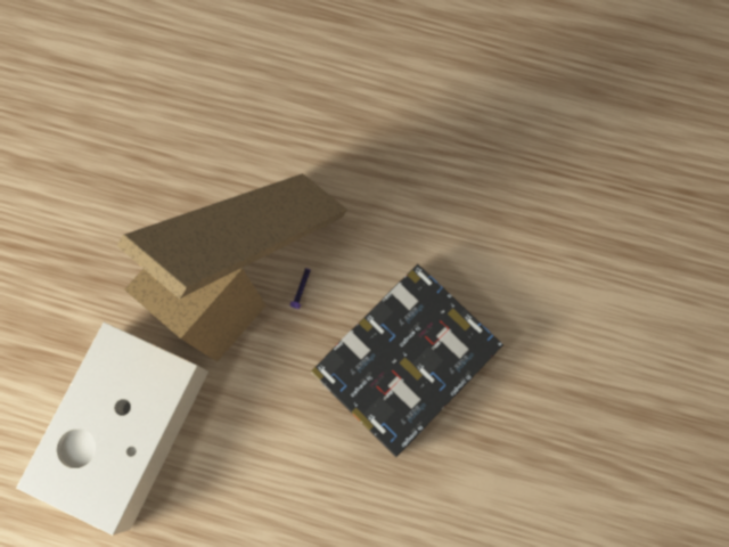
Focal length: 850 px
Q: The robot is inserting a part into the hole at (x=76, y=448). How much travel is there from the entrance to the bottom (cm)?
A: 1
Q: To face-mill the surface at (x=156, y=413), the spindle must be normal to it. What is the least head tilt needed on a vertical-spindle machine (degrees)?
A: 0
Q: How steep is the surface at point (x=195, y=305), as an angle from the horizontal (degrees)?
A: 0
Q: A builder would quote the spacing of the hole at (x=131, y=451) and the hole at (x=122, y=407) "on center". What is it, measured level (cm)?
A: 3
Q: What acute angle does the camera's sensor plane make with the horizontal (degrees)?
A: 12
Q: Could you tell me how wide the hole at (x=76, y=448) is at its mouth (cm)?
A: 3
